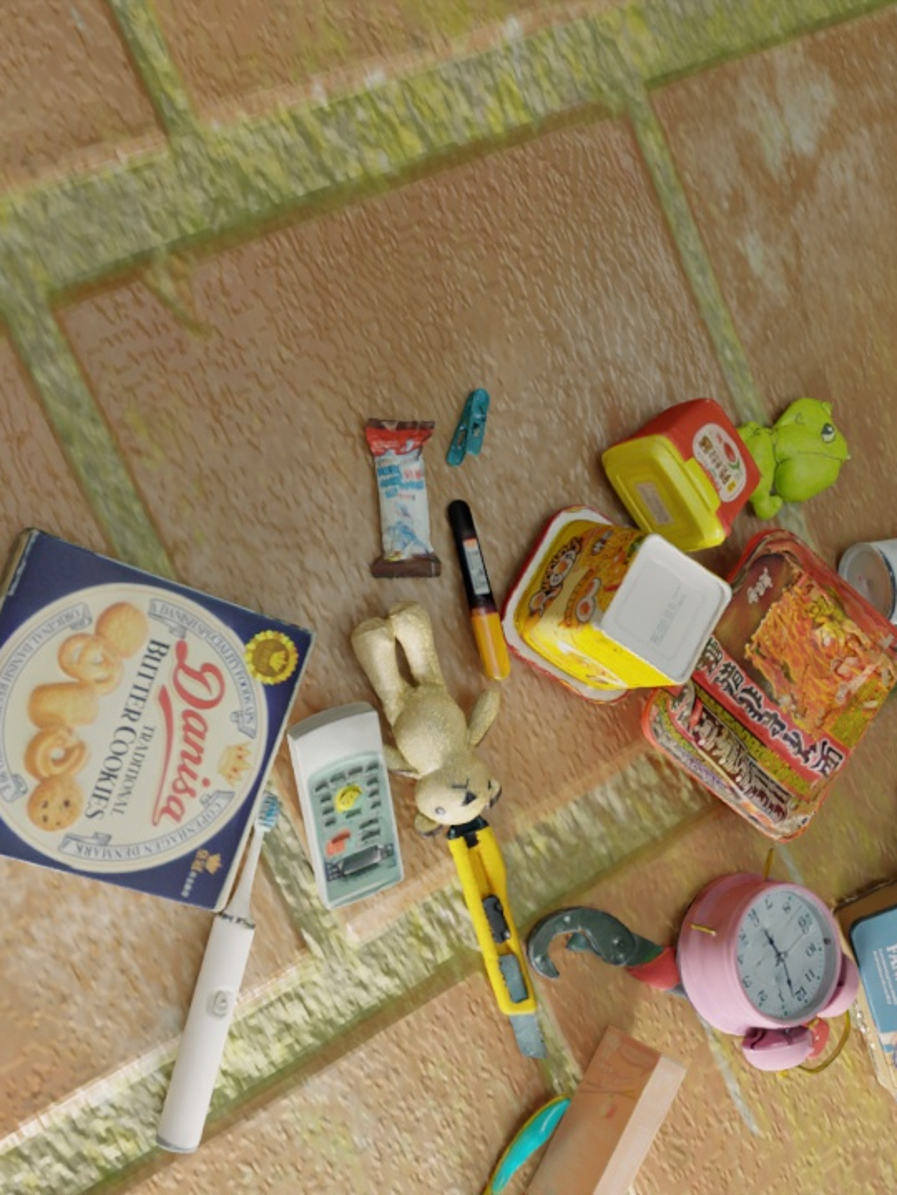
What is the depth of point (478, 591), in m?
1.006
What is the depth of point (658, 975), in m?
1.102
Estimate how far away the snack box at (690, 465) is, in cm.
106.6
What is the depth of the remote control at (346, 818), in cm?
95.8
